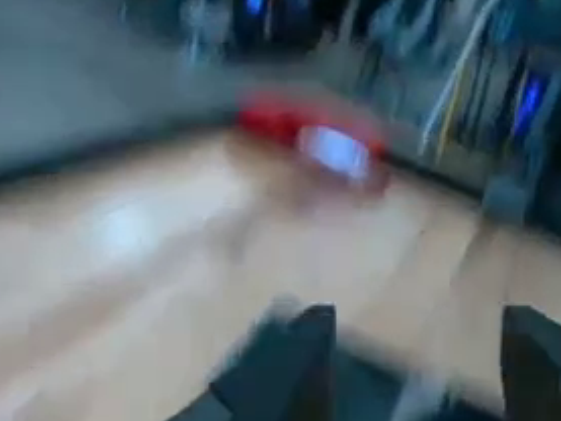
depth of the spot at (x=82, y=310)
(A) 127.6 cm (B) 72.4 cm (C) 41.0 cm
Answer:
(C) 41.0 cm
What's the depth to the spot at (x=481, y=334)?
(A) 86.2 cm (B) 49.0 cm
Answer:
(B) 49.0 cm
Check whether the distance from the camera to the spot at (x=302, y=225) exceeds 30 cm.
(A) No (B) Yes
Answer:
(B) Yes
I'm wondering how far the spot at (x=258, y=415) is from the spot at (x=302, y=225).
(A) 26.5 cm (B) 12.9 cm (C) 54.5 cm (D) 6.3 cm
Answer:
(C) 54.5 cm
The spot at (x=82, y=310) is how far from the spot at (x=481, y=334)?
(A) 6.9 cm (B) 58.4 cm (C) 14.0 cm (D) 28.6 cm
Answer:
(D) 28.6 cm
